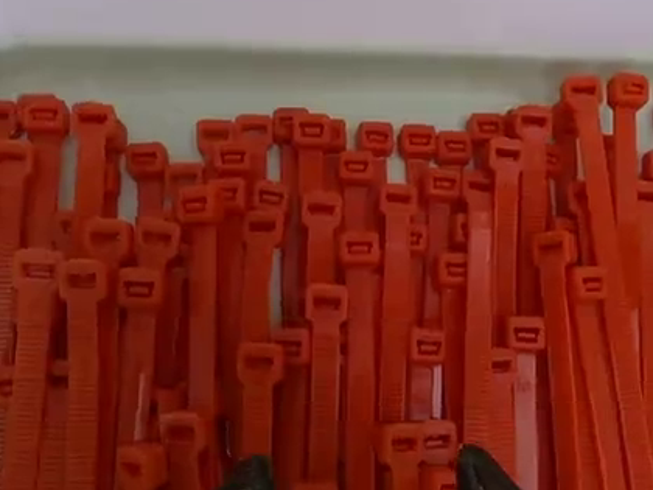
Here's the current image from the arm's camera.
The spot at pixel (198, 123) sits 15.3 centimetres from the camera.
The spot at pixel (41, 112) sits 14.7 centimetres from the camera.
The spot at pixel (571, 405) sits 13.1 centimetres from the camera.
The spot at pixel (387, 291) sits 13.9 centimetres from the camera.
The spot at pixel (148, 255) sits 13.2 centimetres from the camera.
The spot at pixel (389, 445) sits 12.5 centimetres from the camera.
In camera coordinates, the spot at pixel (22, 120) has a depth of 14.7 centimetres.
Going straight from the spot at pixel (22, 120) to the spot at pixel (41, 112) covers 0.5 centimetres.
